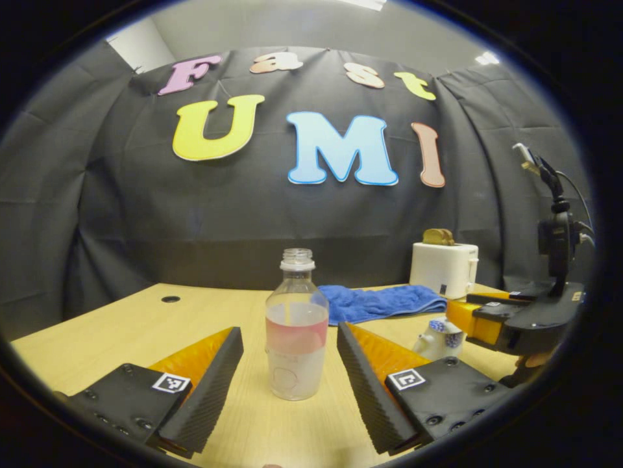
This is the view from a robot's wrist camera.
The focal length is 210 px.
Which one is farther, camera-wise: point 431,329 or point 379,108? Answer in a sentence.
Point 379,108, it's more distant.
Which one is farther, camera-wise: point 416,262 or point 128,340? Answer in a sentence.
Point 416,262, it's more distant.
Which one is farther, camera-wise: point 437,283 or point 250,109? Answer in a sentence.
Point 250,109, it's more distant.
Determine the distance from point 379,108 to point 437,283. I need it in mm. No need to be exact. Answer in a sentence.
The distance is about 700 mm.
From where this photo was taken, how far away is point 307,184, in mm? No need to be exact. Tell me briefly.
Depth: 611 mm.
